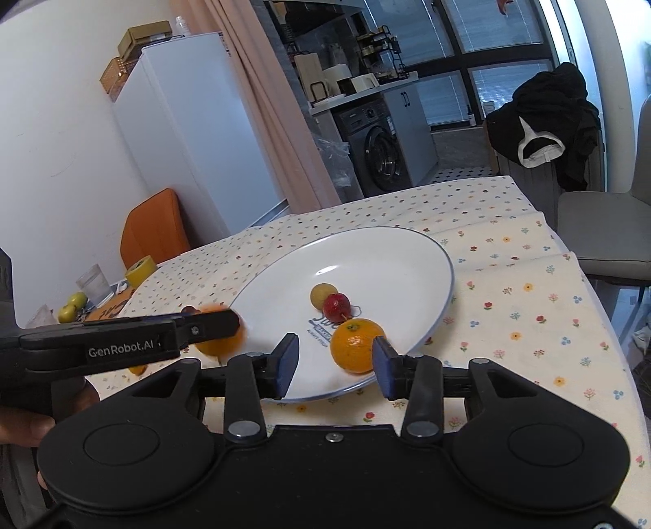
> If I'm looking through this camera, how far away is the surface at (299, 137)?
I'd say 124.4 centimeters.
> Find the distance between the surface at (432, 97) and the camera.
The camera is 233.5 centimeters from the surface at (432, 97).
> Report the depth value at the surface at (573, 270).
Looks like 18.7 centimeters.
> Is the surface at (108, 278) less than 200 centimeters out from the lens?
yes
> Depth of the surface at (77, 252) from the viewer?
Roughly 102.1 centimeters from the viewpoint.
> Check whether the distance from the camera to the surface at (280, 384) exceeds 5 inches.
no
